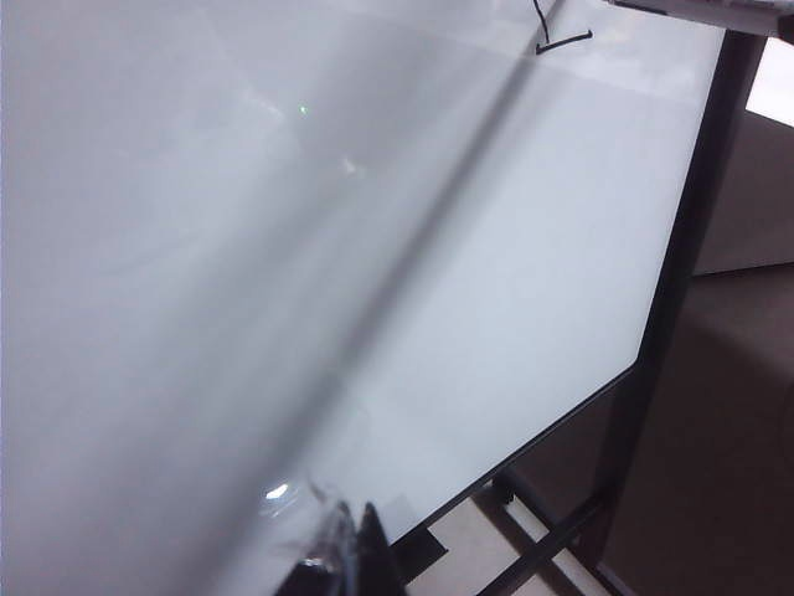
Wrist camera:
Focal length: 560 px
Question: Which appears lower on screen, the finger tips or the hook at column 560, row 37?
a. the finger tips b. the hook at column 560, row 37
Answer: a. the finger tips

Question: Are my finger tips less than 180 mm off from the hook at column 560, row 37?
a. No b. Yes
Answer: a. No

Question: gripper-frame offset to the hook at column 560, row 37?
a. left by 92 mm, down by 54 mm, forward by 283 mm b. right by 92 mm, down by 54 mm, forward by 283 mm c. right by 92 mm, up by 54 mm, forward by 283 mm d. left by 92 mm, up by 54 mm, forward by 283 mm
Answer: c. right by 92 mm, up by 54 mm, forward by 283 mm

